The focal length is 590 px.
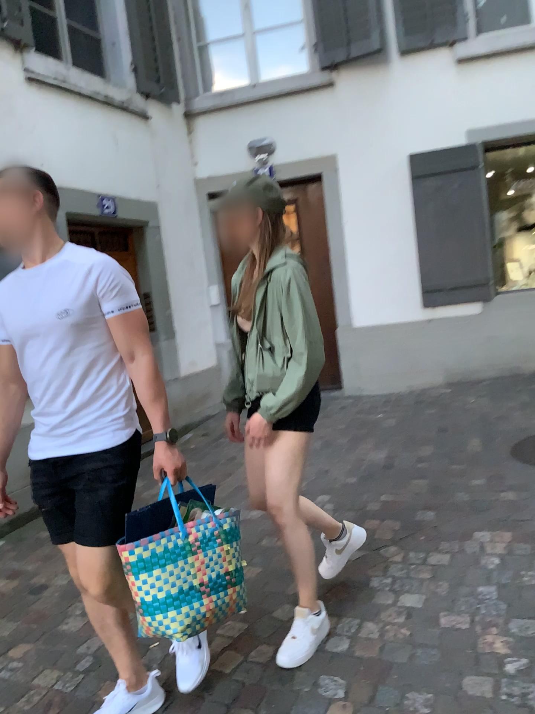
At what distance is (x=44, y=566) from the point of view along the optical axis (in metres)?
3.14

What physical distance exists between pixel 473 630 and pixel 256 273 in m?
1.46

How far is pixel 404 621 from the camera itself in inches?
85.6

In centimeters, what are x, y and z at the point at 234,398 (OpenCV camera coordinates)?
(-12, 19, 229)

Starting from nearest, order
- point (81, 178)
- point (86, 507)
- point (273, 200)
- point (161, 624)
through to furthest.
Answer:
1. point (161, 624)
2. point (86, 507)
3. point (273, 200)
4. point (81, 178)

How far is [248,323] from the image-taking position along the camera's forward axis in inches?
84.2

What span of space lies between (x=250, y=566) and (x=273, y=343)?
93 centimetres

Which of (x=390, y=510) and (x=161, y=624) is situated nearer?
(x=161, y=624)

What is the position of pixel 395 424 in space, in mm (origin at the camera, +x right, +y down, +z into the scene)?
(990, 571, 4539)

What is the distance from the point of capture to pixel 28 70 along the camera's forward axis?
13.3 feet

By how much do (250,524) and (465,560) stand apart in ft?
3.41

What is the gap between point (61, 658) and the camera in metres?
2.27

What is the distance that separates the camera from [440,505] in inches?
122

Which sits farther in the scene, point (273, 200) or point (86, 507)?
point (273, 200)

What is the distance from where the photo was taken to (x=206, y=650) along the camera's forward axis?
2059mm

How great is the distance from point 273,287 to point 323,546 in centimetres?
119

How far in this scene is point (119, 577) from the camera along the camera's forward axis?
1819 mm

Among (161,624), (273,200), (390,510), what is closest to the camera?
(161,624)

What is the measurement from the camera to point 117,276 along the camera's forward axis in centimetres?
179

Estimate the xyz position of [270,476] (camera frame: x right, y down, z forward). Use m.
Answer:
(0.01, 0.45, 2.09)

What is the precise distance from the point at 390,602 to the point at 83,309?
63.2 inches

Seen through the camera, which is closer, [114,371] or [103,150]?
[114,371]

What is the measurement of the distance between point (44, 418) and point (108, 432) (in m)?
0.23
